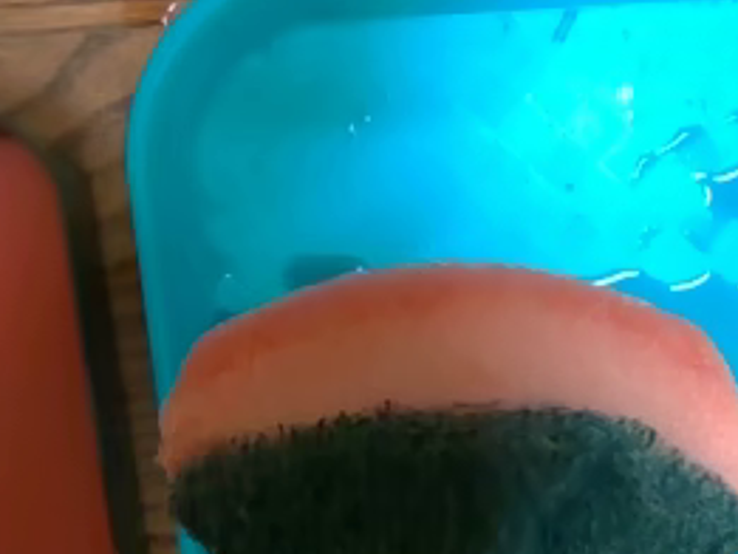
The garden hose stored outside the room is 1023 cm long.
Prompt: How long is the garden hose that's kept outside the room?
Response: The garden hose is 1023 cm long.

Prompt: Looking at this photo, what's the depth of the sponge at (467,459), in cm?
Response: Roughly 6.6cm.

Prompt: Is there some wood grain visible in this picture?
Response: Yes, wood grain shows on the surface at the left.

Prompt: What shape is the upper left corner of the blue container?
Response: Rounded, not sharp

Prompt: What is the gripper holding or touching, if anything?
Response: No gripper can be clearly made out here, so I can't tell whether it's holding or touching anything.

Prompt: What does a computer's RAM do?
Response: RAM temporarily holds the data and programs the computer is currently using.

